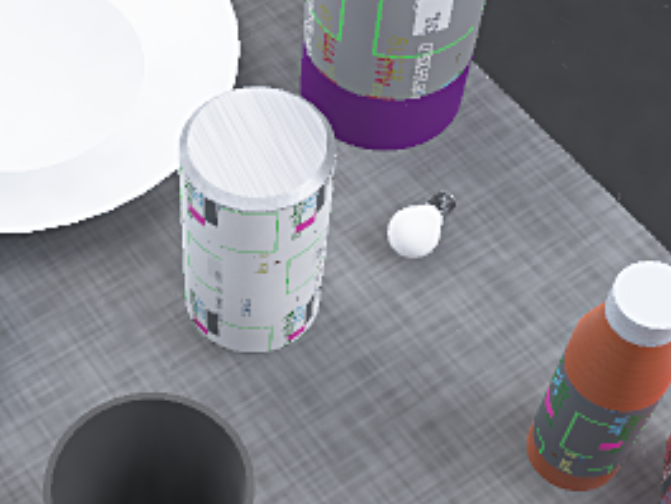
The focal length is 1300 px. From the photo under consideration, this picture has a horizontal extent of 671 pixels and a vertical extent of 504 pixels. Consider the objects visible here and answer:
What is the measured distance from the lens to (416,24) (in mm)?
633

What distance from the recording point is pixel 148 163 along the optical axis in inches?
26.47

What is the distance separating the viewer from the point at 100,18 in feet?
2.44

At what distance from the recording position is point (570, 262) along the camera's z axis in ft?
2.21

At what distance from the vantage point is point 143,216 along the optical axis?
67.3 cm

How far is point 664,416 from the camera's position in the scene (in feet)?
2.06
